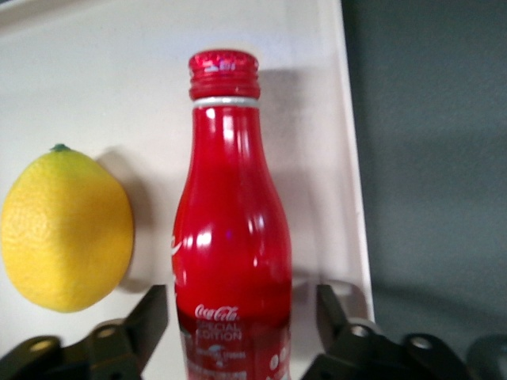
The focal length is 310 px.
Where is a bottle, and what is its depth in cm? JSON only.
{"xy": [231, 241], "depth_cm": 11.1}
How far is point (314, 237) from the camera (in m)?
0.152
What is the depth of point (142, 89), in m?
0.165
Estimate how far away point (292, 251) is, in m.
0.156
